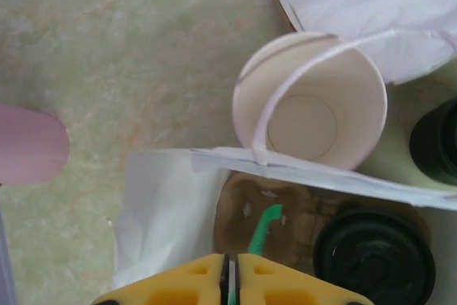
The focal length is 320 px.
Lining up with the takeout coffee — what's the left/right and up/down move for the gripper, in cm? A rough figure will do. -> 11 centimeters right / 12 centimeters down
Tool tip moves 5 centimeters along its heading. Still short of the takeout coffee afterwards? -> yes
